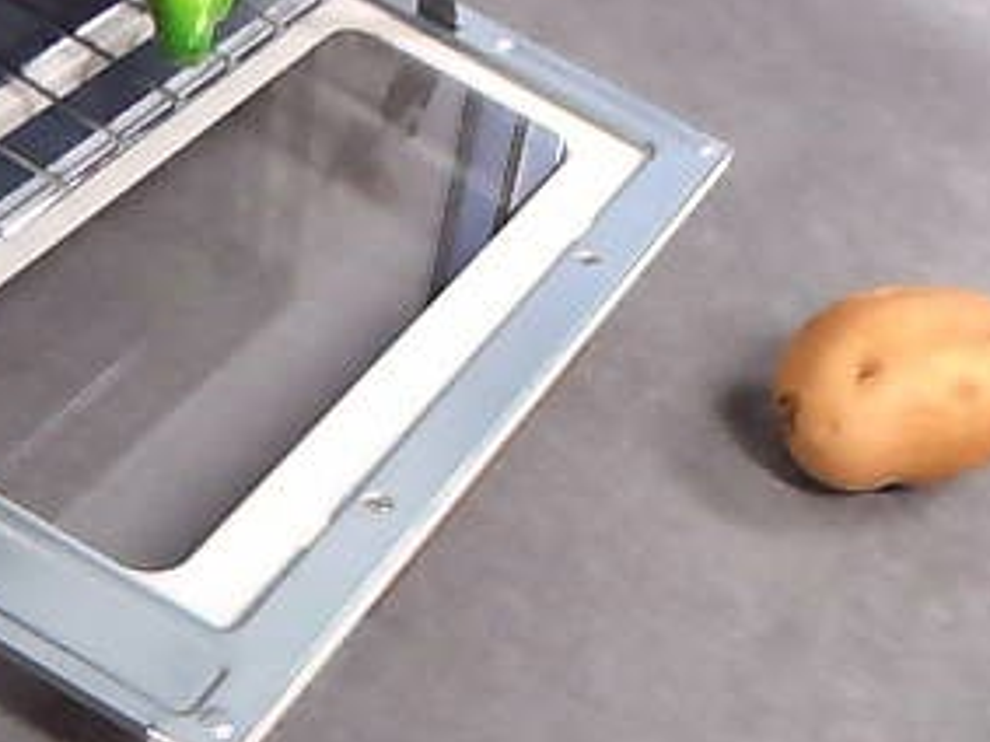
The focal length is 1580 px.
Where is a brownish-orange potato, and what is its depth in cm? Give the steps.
Position in the image: (911, 379)
Endpoints: (914, 288), (914, 481)
Size in the image = 481 - 288 = 193 px
Physical size: about 6.0 cm
Depth = focal length * physical size / size in the image = 1580 * 6.0 / 193 = 49.1 cm
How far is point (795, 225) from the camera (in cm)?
59.2
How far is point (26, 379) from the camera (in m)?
0.45
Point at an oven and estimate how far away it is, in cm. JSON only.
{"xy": [120, 341], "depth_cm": 46.4}
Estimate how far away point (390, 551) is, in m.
0.39
